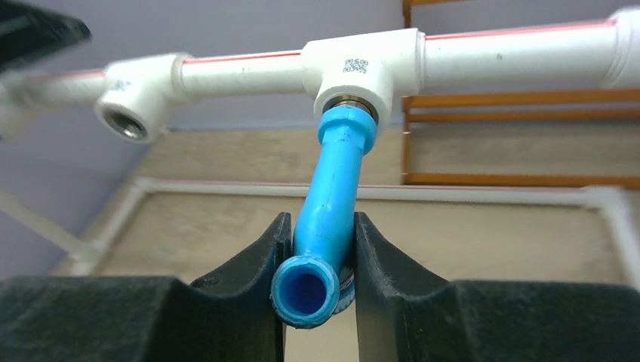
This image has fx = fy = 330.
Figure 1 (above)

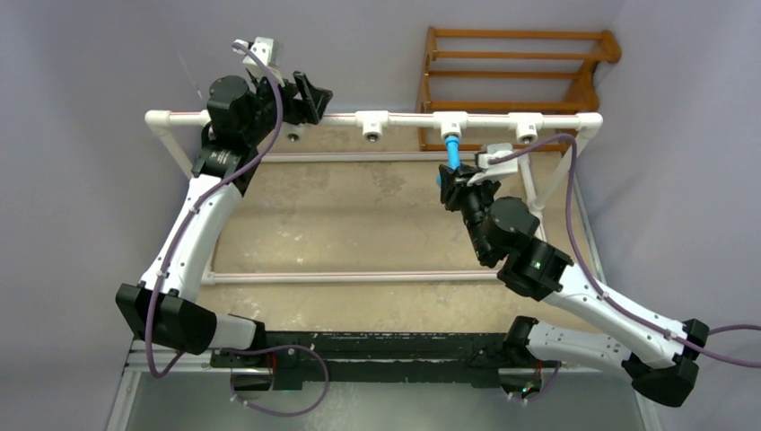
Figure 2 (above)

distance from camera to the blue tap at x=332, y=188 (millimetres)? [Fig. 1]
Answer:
approximately 125 millimetres
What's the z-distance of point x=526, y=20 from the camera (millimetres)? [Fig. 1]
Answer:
approximately 506 millimetres
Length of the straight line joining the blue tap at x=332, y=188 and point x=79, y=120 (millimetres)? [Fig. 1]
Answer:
approximately 815 millimetres
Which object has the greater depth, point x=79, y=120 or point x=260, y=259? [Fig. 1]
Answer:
point x=79, y=120
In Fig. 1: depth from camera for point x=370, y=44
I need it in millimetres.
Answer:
approximately 169 millimetres
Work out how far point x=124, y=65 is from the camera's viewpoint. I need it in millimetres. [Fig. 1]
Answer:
approximately 215 millimetres
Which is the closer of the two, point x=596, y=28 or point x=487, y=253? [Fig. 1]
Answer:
point x=596, y=28
